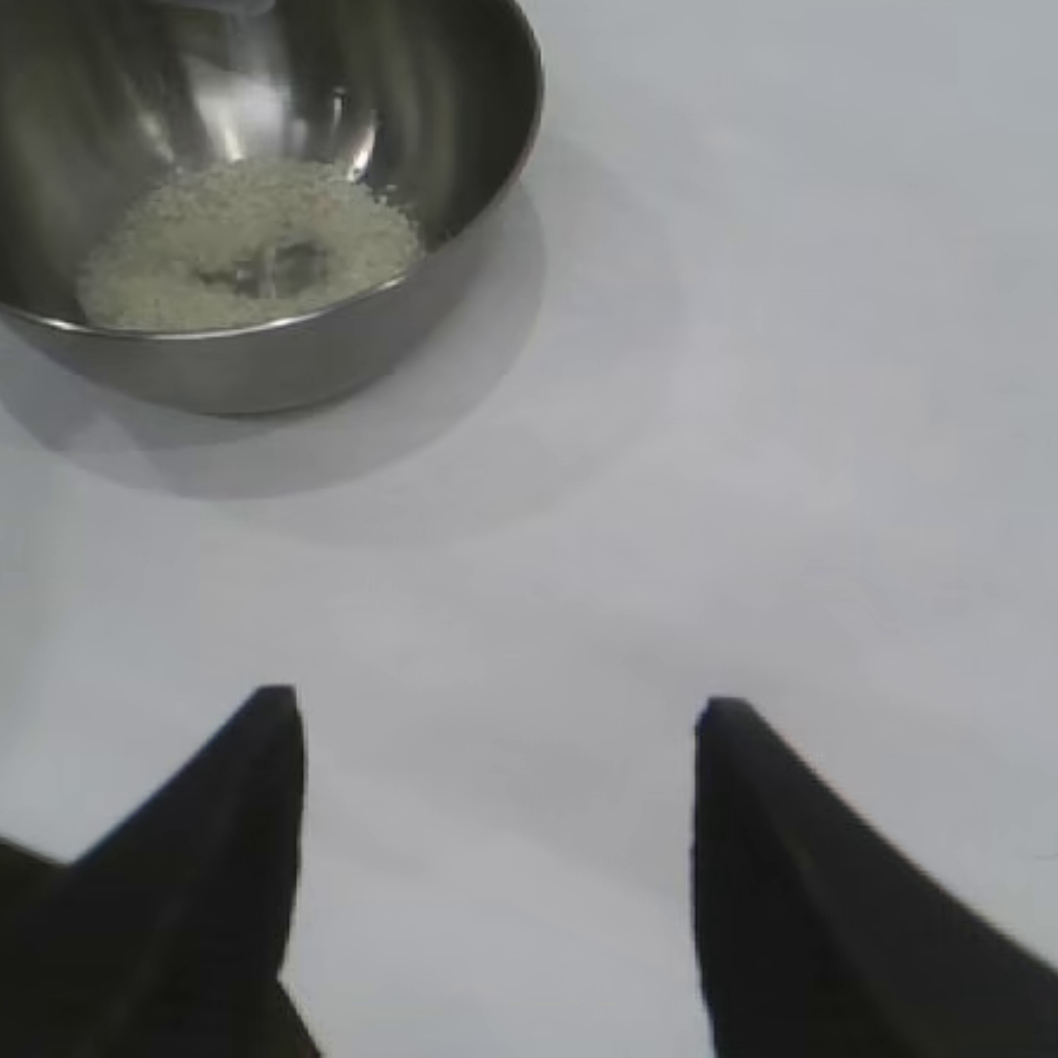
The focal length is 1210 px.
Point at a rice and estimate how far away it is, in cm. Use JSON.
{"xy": [247, 240], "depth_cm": 34.0}
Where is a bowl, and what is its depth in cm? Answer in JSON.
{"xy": [53, 96], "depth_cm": 32.6}
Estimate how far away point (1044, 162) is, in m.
0.365
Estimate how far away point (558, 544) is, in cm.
29.3
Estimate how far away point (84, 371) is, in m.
0.281
